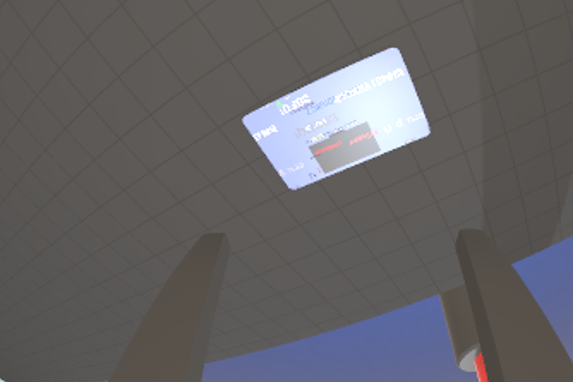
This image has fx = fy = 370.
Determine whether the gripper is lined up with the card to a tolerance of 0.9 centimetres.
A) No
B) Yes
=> A
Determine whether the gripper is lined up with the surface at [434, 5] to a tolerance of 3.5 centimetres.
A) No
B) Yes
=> A
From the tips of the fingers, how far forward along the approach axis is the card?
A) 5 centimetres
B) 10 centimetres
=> B
